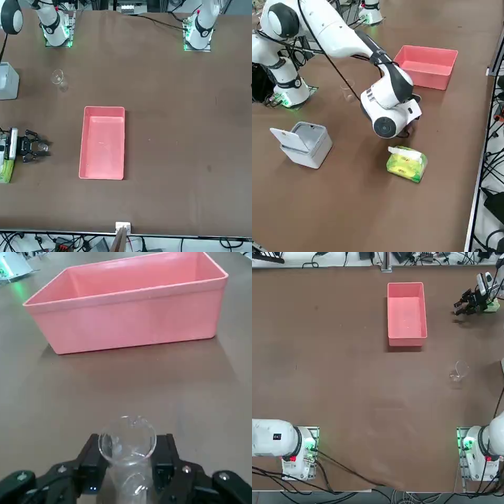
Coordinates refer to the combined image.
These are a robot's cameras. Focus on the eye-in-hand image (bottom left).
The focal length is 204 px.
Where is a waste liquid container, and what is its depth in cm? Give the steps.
Location: (133, 315)
Edges: (28, 312), (224, 291)
Size in pixels = sqrt((224 - 28)^2 + (312 - 291)^2) = 197 px
Real size ≈ 30.4 cm
Depth = focal length * real size / size in pixels = 204 * 30.4 / 197 = 31.5 cm
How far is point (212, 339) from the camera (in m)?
0.36
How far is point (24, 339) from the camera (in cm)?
46.2
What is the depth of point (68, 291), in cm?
47.8
